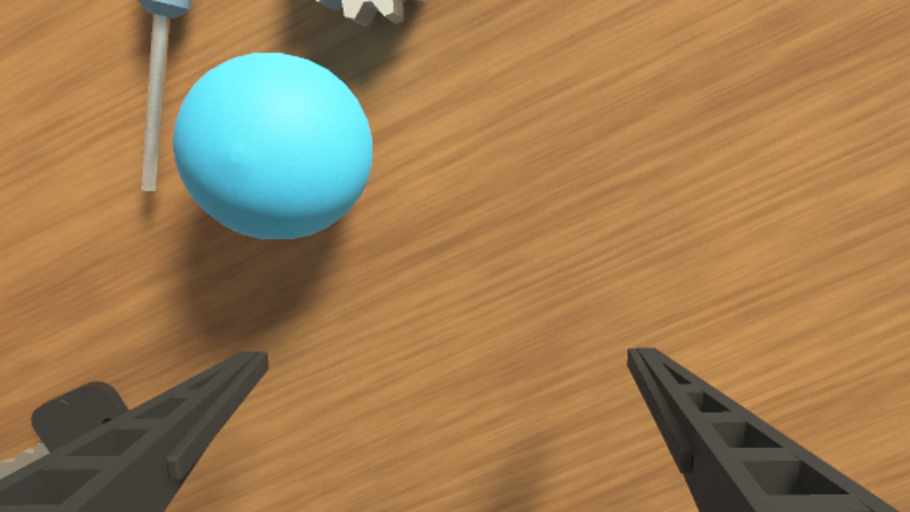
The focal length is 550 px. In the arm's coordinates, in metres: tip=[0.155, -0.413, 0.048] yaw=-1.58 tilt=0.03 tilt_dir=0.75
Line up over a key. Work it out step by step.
Key: pixel (65, 422)
Spot straight below the gripper: (459, 306)
Gap right in the picture ≈ -0.119 m
Gap up in the picture ≈ -0.036 m
Picture right, in the arm's axes = (cos(yaw), sin(yaw)) = (cos(-1.58), sin(-1.58)) = (-0.009, -1.000)
Picture up, in the arm's axes = (-sin(yaw), cos(yaw)) = (1.000, -0.009)
Move = gap right × picture right + gap up × picture up = -0.119 × (-0.009, -1.000) + (-0.036) × (1.000, -0.009) = (-0.035, 0.119) m
Target = tip + move = (0.155, -0.413) + (-0.035, 0.119) = (0.120, -0.294) m
Distance to move = √((-0.035)² + 0.119²) = 0.124 m
Lined up already (within 0.02 m)? 0.124 ≥ 0.02, so no
